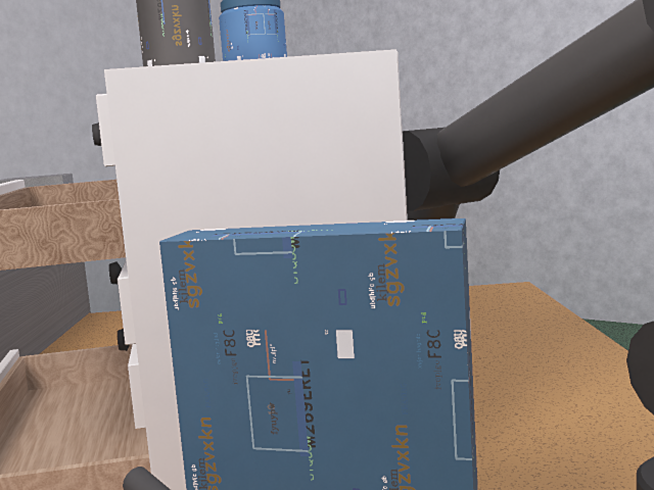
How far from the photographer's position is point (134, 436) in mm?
858

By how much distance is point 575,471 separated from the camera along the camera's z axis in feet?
2.470

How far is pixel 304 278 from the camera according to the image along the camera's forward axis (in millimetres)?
482

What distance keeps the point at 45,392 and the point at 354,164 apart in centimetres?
63.7

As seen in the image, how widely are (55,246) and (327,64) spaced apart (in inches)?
11.33

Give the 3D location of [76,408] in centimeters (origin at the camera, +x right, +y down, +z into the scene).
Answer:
(-33.4, 21.8, 96.0)

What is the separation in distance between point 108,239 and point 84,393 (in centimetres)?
45.4

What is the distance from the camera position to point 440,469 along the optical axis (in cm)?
48.3

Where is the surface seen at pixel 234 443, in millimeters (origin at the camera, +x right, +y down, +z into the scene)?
(-65, 140, 515)

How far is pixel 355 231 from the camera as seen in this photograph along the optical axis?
1.567 feet

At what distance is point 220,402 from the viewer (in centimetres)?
51.2

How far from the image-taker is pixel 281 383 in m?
0.499

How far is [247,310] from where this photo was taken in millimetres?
495

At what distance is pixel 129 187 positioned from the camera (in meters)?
0.619

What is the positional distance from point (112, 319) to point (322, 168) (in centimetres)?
100.8

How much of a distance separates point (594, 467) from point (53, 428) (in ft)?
2.053

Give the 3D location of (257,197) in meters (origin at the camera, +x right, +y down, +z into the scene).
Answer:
(-0.062, -0.042, 0.642)
